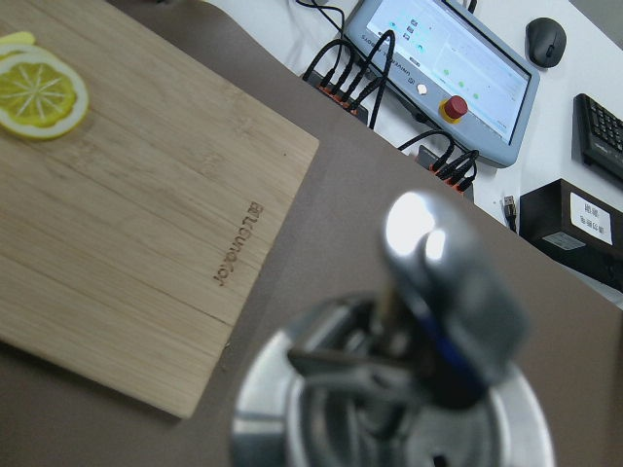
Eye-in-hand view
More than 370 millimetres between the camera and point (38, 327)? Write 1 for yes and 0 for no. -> 0
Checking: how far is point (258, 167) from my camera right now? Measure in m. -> roughly 0.353 metres
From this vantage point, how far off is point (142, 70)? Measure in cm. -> roughly 33.5 centimetres
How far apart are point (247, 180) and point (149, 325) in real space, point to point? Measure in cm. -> roughly 12.7 centimetres
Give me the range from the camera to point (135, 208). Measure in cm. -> roughly 30.4 centimetres
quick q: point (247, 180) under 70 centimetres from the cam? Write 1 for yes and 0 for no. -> 1
